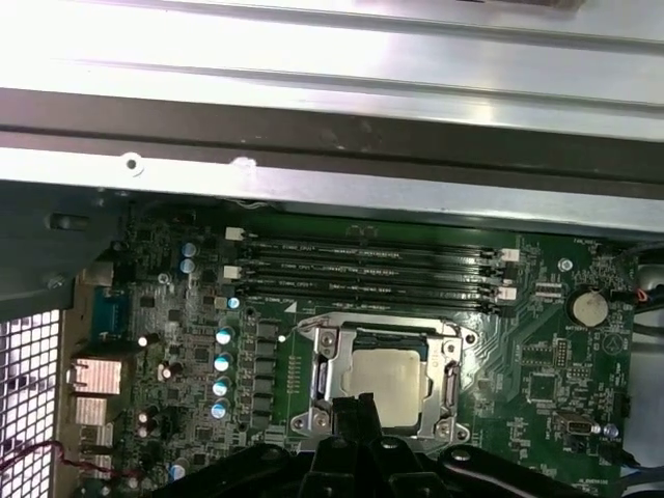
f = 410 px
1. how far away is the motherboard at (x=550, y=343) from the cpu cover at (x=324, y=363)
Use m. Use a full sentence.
The cpu cover at (x=324, y=363) and the motherboard at (x=550, y=343) sit about 0.131 metres from each other.
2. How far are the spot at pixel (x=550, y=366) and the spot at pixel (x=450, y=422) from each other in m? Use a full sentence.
The estimated distance from the spot at pixel (x=450, y=422) to the spot at pixel (x=550, y=366) is 0.067 metres.
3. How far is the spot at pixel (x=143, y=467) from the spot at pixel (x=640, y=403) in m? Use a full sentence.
The segment joining the spot at pixel (x=143, y=467) and the spot at pixel (x=640, y=403) has a length of 0.298 metres.
